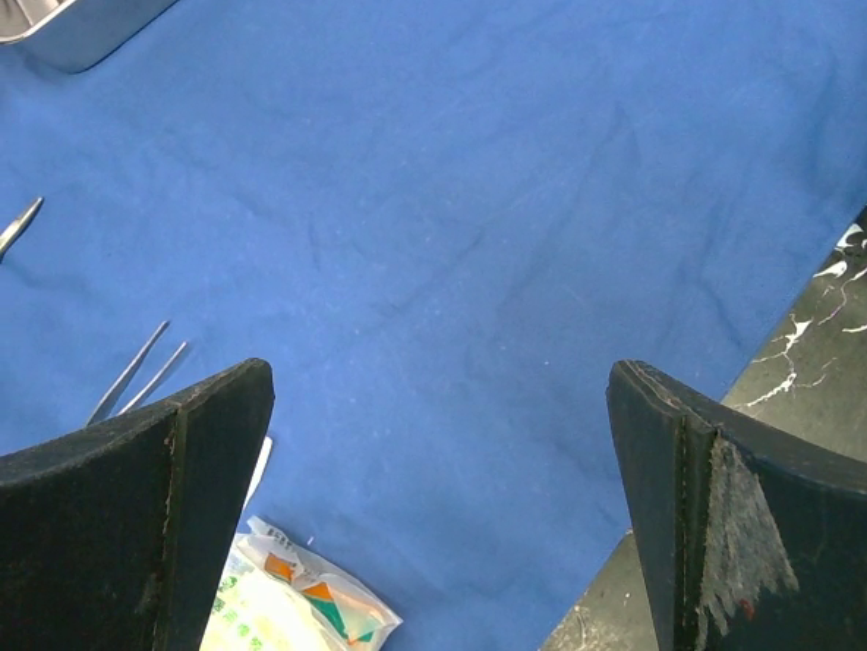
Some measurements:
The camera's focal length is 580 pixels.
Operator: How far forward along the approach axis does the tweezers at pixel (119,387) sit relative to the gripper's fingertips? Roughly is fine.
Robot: Approx. 4 inches.
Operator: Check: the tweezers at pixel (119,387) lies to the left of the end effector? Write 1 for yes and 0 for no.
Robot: 1
